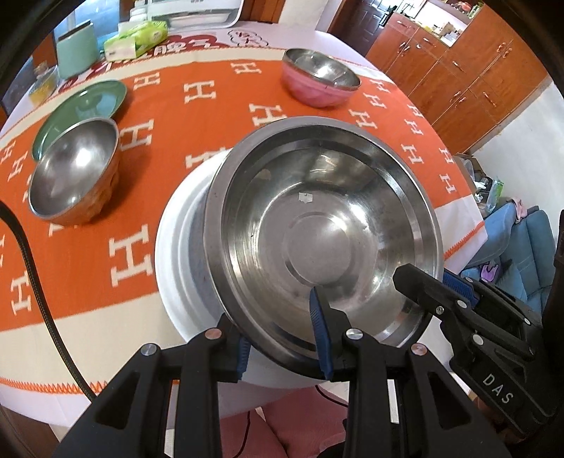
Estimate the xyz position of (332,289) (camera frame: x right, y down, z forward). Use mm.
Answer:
(37, 35, 146)

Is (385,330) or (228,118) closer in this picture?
(385,330)

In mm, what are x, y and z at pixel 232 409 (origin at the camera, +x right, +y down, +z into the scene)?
(-40, 141, 135)

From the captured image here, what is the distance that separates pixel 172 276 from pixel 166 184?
9.3cm

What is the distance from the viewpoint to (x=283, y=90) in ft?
0.927

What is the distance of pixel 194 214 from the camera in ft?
0.549

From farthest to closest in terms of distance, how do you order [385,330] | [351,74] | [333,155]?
1. [351,74]
2. [333,155]
3. [385,330]

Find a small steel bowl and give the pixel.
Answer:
(74, 169)

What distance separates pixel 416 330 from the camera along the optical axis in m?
0.101

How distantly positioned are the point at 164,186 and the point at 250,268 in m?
0.129

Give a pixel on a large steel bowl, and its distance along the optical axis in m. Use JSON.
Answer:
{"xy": [328, 229], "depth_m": 0.157}

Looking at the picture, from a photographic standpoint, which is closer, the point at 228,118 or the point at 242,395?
the point at 242,395

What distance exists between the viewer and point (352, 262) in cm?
15.5

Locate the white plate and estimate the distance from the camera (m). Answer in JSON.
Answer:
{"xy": [173, 254], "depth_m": 0.151}

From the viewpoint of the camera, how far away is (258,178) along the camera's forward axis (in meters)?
0.128

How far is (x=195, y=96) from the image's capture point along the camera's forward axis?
235 millimetres

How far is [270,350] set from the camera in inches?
3.19

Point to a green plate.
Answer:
(85, 106)

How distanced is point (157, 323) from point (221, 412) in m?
0.092

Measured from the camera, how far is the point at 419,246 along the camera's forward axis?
0.133 meters

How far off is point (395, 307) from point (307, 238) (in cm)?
7.9
